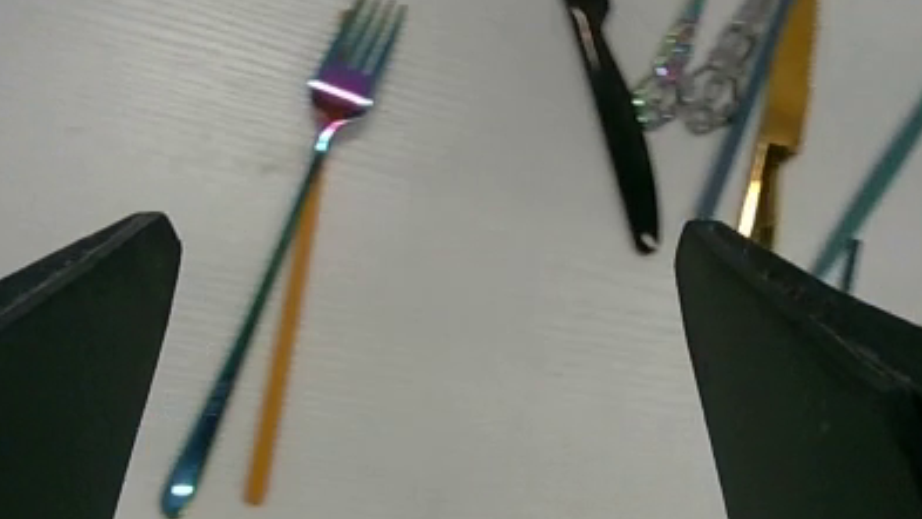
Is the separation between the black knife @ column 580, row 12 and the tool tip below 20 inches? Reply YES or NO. YES
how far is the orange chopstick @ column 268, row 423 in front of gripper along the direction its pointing 1.9 inches
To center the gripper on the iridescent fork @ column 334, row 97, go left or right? Left
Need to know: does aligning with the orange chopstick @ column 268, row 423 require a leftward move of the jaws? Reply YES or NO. YES
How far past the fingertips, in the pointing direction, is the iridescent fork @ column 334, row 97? 5.9 inches
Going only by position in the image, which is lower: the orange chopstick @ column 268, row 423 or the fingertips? The orange chopstick @ column 268, row 423
